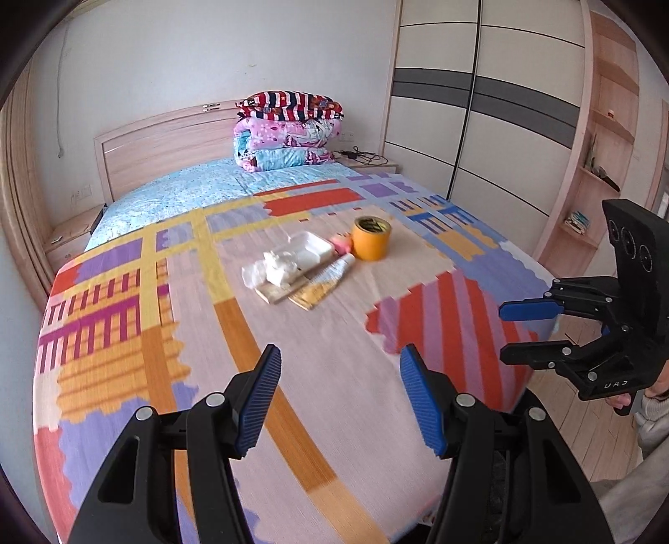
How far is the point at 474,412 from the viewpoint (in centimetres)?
6.7

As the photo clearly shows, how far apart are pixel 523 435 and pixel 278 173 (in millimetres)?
1541

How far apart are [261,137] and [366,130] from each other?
3.888 feet

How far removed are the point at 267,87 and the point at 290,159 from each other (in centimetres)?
69.6

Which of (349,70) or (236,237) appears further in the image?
(349,70)

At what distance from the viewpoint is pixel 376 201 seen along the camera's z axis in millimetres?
465

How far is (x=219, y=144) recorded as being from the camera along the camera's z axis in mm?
1504

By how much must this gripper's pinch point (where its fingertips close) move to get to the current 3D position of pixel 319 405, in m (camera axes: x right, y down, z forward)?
(-0.017, 0.058, 0.055)

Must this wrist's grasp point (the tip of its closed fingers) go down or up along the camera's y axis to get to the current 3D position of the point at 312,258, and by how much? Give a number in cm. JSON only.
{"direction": "up", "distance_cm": 6.8}

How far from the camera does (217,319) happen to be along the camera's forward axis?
23.2cm

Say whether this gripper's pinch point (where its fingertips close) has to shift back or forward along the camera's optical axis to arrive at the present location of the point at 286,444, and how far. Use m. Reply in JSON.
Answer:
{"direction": "forward", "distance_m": 0.028}

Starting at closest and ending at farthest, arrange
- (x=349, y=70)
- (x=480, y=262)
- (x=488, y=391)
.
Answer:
(x=488, y=391), (x=480, y=262), (x=349, y=70)

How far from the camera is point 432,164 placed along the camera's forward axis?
1874 mm

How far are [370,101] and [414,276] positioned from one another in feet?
7.452

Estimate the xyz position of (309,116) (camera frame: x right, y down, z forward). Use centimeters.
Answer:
(-19.9, -106.3, 133.8)

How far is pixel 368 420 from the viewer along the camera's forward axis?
18.0 cm

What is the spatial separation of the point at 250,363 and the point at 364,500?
0.145 m

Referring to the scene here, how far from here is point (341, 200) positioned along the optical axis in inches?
17.65

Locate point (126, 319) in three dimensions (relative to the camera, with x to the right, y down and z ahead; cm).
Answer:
(-23.9, 3.6, 20.9)

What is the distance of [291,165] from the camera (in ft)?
4.831

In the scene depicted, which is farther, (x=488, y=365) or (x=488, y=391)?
(x=488, y=365)

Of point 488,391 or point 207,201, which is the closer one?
point 488,391

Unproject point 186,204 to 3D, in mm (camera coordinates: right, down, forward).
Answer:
(-739, -393, 1020)

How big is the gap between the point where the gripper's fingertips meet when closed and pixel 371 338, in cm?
11.3

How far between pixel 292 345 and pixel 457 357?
6.28 inches

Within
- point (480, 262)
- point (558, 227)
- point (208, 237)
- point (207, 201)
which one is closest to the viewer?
point (208, 237)

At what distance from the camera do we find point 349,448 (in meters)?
0.162
